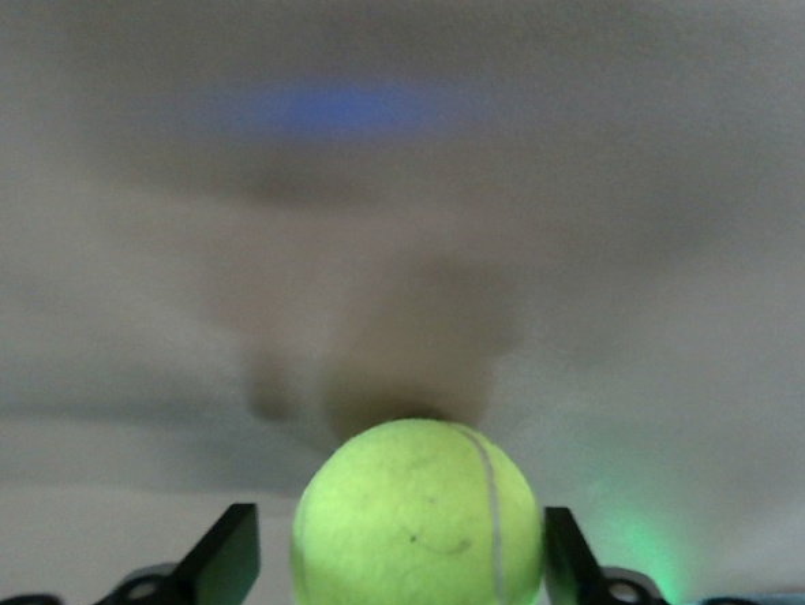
### How far are the fingers' ends from the tennis ball at pixel (416, 533) in cm? Number only.
4.9

